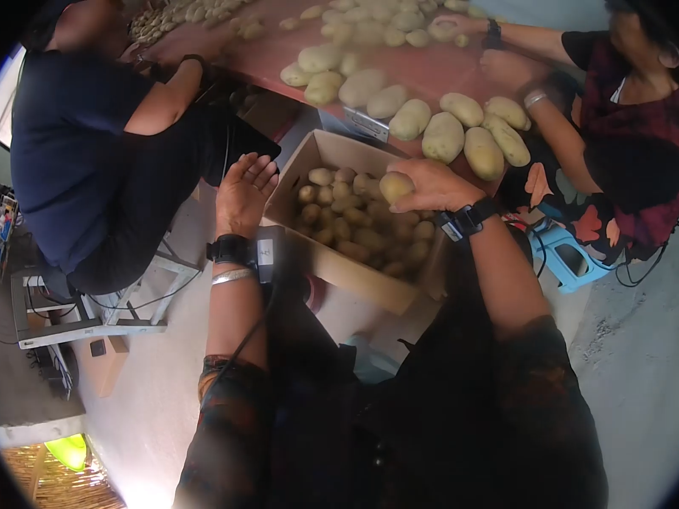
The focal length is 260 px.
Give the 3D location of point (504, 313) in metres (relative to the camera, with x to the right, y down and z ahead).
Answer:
(0.200, 0.070, 0.265)

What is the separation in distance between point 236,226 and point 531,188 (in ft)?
1.761

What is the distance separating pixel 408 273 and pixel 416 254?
6.9cm

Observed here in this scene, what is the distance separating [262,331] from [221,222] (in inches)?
5.70

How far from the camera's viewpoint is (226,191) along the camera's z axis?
305mm

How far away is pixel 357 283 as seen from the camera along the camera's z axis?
0.644m

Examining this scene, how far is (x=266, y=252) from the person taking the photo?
30.5 cm

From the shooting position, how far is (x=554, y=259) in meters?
0.656

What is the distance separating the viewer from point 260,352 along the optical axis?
0.947 ft

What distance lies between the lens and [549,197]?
0.405 meters

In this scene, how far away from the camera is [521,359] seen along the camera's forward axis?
204 millimetres

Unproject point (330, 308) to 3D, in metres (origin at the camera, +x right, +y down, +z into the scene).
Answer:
(-0.027, 0.165, 0.788)

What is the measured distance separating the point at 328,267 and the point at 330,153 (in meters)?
0.327

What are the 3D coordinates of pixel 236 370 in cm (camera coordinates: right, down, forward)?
(-11.4, 12.6, 24.9)

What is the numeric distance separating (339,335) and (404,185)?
0.570 meters

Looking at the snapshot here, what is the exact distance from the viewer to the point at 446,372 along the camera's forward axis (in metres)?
0.292

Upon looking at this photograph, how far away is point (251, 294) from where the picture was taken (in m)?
0.295
